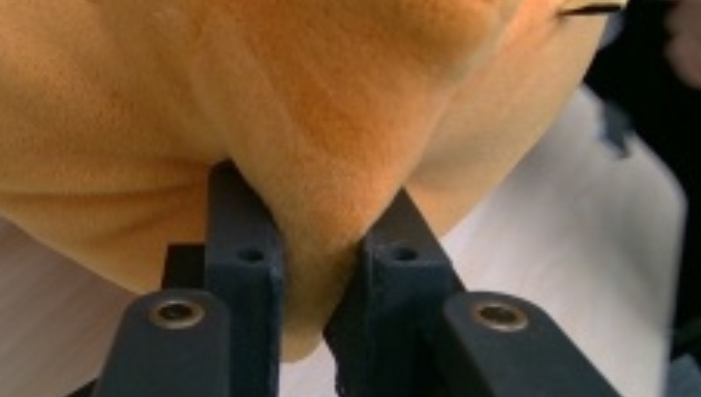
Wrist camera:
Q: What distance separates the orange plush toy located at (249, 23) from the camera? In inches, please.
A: Maybe 3.3 inches.
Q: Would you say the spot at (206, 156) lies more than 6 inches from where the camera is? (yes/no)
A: No.
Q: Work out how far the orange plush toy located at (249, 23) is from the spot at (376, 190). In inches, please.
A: 1.1 inches
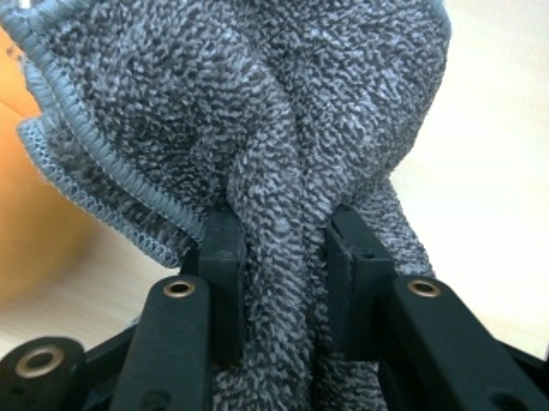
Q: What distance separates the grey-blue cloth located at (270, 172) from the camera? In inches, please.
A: Maybe 3.3 inches.
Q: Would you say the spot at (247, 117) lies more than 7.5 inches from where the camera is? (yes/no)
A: No.
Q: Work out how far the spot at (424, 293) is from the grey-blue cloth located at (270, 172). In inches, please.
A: 1.5 inches
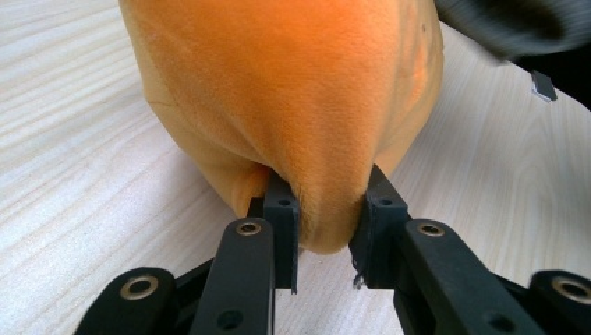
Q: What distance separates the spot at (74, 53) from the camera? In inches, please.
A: Maybe 6.8 inches.
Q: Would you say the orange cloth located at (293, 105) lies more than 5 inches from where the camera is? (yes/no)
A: No.
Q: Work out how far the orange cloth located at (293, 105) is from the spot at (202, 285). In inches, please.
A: 1.8 inches
